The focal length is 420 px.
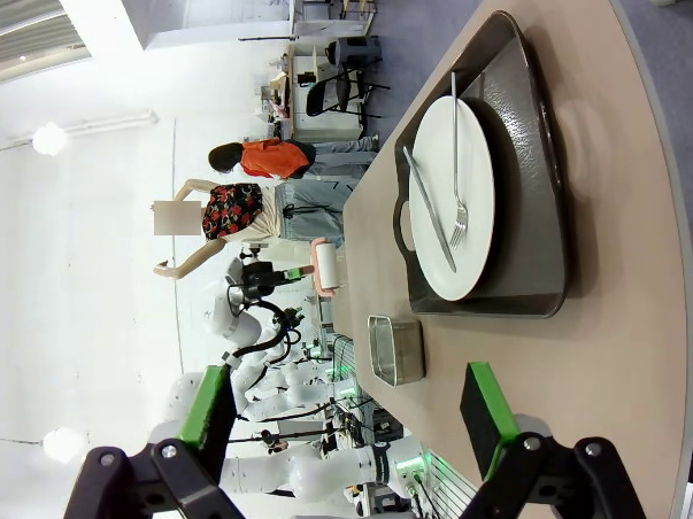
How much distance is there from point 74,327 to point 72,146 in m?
2.095

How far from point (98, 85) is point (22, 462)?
4.326 meters

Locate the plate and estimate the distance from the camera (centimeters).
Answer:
(449, 202), 53.1 centimeters

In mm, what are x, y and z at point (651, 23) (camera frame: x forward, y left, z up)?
(873, -922, 725)

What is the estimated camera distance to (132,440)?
3.768 metres

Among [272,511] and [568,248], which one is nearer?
[568,248]

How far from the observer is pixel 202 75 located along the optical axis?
13.038 ft

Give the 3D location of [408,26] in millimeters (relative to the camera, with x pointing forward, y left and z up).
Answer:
(2822, -464, 1777)

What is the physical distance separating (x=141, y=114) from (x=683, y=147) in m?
4.929

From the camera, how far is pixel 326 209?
2029 mm

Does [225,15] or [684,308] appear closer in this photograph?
[684,308]

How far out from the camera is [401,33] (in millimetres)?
3001

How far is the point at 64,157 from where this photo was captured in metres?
4.003

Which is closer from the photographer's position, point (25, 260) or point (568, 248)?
point (568, 248)

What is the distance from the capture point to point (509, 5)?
36.1 centimetres

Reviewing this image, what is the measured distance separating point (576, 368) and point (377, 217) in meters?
0.696

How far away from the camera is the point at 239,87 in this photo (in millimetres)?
4259

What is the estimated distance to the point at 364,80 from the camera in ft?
12.597
